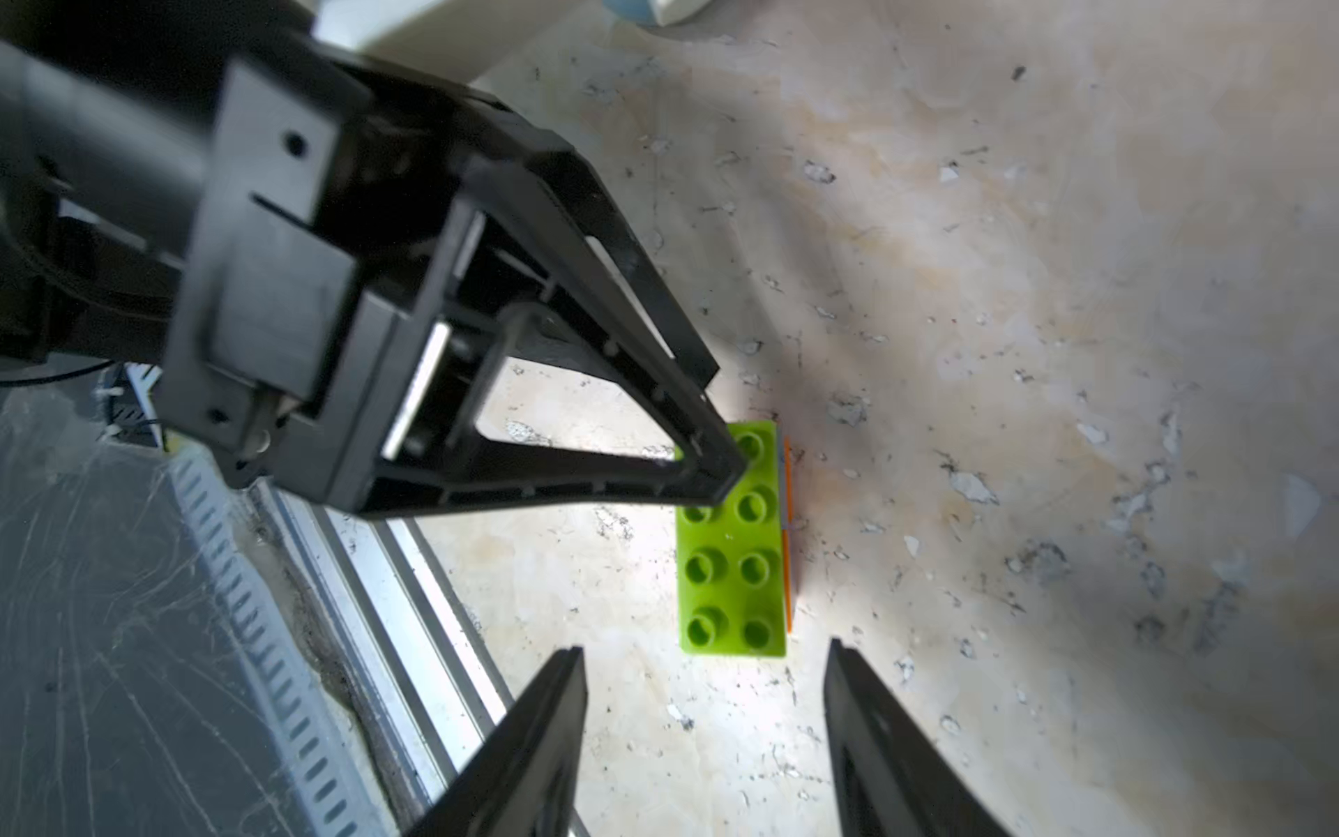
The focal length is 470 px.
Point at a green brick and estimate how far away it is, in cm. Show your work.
Location: (732, 538)
Edges: (676, 538), (784, 538)
Span in pixels = 784 - 676 = 108 px
Physical span ≈ 3.1 cm
Distance = focal length × physical span / span in pixels = 470 × 3.1 / 108 = 13.5 cm
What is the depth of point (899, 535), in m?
0.187
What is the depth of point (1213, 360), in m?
0.165
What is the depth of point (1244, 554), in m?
0.159
